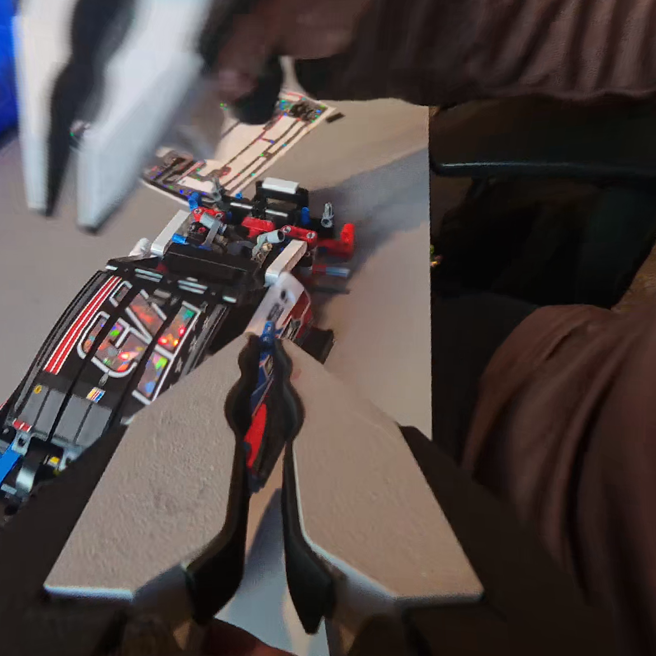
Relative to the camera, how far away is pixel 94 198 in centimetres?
14.7

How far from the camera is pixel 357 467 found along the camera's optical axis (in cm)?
8.4

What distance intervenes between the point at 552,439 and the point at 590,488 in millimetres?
41

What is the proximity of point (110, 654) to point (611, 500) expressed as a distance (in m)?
0.213

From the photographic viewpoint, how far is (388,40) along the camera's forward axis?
0.836 feet

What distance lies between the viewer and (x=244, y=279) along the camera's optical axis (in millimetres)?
221

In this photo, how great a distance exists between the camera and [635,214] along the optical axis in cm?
42.2

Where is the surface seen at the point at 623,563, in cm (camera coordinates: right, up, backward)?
(11.7, -9.6, -18.8)

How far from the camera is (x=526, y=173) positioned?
14.63 inches

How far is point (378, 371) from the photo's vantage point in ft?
0.866

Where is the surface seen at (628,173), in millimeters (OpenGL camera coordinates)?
(205, 103, -363)

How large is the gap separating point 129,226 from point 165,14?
218mm

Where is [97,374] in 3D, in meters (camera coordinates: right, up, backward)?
(-0.100, -0.020, -0.181)

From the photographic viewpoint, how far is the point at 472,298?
0.406 meters

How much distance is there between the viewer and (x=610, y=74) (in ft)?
1.041

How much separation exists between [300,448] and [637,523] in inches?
6.74
